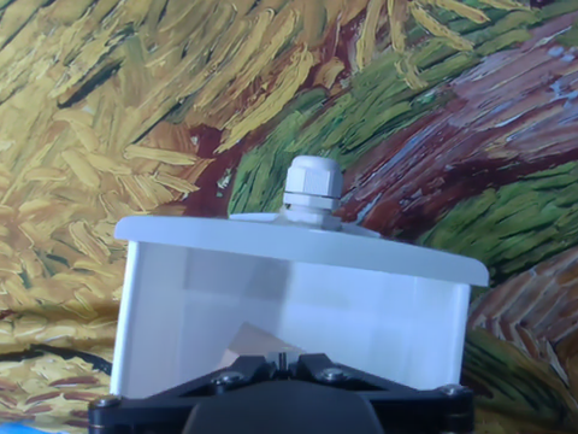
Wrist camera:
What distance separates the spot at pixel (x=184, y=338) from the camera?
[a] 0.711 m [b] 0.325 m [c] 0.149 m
b
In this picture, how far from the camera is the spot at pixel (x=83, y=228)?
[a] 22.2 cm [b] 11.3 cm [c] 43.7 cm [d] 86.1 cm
c
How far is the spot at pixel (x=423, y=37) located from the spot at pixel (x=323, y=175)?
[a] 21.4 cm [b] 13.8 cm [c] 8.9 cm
a
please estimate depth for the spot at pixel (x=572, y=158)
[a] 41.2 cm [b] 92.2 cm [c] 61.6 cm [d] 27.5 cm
a
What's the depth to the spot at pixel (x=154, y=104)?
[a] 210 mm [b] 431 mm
b
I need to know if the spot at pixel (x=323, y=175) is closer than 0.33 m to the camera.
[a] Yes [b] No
a
